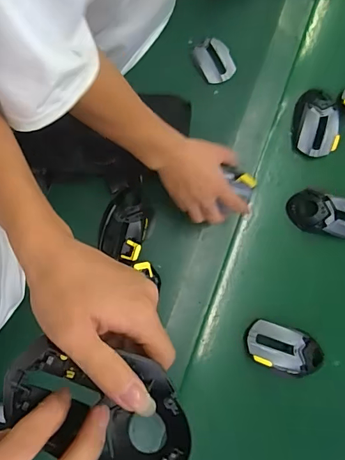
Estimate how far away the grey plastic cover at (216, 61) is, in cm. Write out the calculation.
Edges: (203, 40), (226, 82)
Physical size ≈ 8.2 cm
Size in pixels = sqrt((226 - 203)^2 + (82 - 40)^2) = 48 px
Focal length ≈ 410 px
Depth = focal length * physical size / size in pixels = 410 * 8.2 / 48 = 70.0 cm
